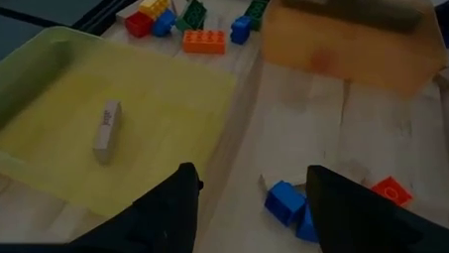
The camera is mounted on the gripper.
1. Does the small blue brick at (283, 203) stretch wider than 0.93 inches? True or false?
true
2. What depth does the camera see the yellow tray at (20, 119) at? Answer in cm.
It's roughly 39 centimetres from the lens.
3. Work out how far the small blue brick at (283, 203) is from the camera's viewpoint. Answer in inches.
The depth is 12 inches.
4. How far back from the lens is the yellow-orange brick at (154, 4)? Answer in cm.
Close to 53 centimetres.
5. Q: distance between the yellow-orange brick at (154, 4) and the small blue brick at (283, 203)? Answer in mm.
About 400 millimetres, straight-line.
